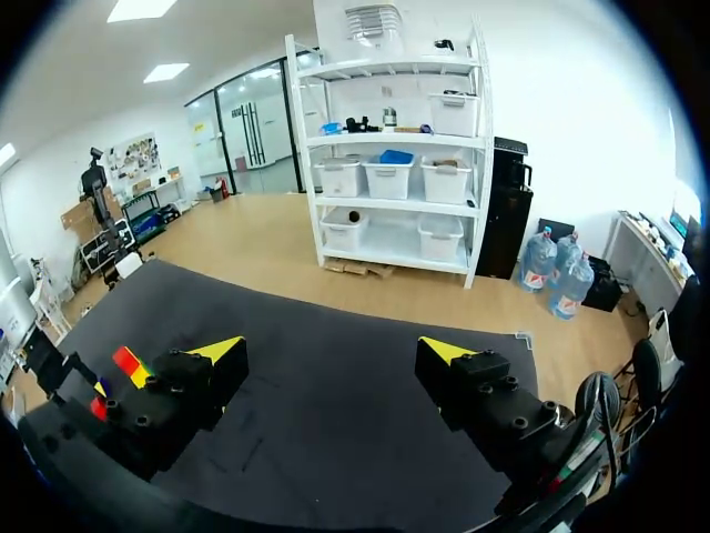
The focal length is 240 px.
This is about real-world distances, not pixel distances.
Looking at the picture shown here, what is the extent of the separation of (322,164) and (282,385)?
136.2cm

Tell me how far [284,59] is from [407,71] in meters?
2.417

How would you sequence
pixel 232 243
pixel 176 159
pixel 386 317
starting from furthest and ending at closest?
pixel 176 159, pixel 232 243, pixel 386 317

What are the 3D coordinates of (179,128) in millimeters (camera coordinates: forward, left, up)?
(3325, 3179, 2581)

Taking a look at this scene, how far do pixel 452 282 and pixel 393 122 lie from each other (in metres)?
1.142

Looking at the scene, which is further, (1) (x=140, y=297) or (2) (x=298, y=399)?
(1) (x=140, y=297)

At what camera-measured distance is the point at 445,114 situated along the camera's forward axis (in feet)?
3.153

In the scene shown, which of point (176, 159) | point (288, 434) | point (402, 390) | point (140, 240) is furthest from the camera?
point (176, 159)

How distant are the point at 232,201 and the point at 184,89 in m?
2.636

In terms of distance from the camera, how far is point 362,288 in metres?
1.614

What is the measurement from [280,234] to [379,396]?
2316mm

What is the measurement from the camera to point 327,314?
42.5 centimetres

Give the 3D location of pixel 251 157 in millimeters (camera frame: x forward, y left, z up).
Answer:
(3665, 1544, 1777)

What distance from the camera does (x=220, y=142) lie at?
365.1 centimetres

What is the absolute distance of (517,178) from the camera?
1.176 m

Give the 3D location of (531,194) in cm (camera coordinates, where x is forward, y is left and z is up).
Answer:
(108.2, -123.7, 40.4)

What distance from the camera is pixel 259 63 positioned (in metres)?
2.512

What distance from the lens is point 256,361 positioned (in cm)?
34.6

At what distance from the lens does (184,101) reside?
10.419 ft

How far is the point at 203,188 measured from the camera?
435.3 centimetres

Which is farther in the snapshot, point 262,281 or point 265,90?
point 265,90

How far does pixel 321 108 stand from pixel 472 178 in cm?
127.1

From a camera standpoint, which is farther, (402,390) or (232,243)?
(232,243)
